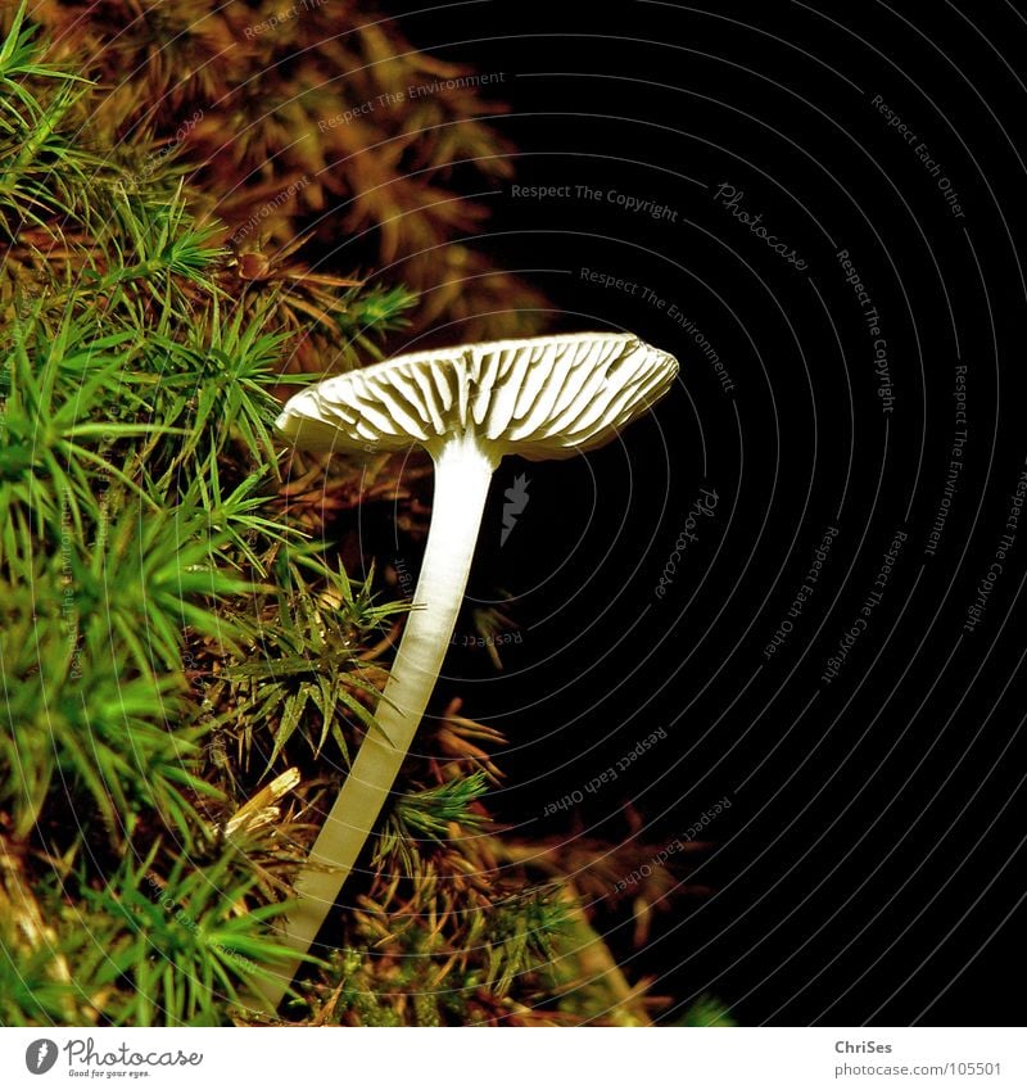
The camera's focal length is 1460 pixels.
> How wide is the mushroom stem, so I know how far to open the claw? In cm, please.
0.4 centimetres
> Okay, and how long is the white mushroom cap? In cm, please.
3.9 centimetres
> How long do you think the mushroom stem is? In cm, please.
6.1 centimetres
> depth of the mushroom stem
In cm, please.
14.6 centimetres
> Find the distance between the mushroom and the camera. In cm, please.
14.7 centimetres
> What is the longest measurement of the mushroom? In cm, please.
7.1 centimetres
